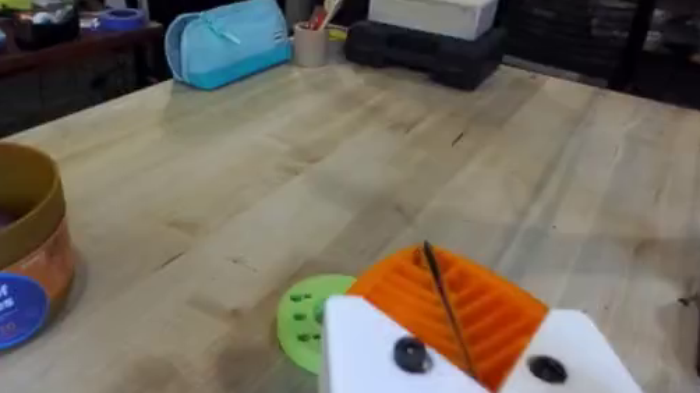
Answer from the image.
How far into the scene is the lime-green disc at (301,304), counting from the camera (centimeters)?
38.1 cm
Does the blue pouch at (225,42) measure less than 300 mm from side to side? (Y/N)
Y
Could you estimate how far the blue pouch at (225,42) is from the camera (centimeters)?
76.1 cm
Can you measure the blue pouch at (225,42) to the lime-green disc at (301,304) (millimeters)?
521 mm
